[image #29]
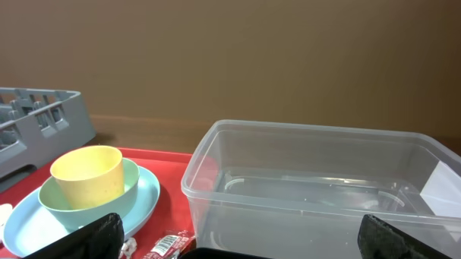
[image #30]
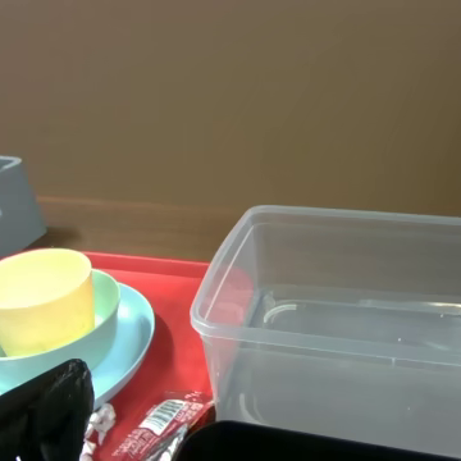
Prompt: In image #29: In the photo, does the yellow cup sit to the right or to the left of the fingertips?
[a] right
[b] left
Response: b

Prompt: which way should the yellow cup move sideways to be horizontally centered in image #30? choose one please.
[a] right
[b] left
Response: a

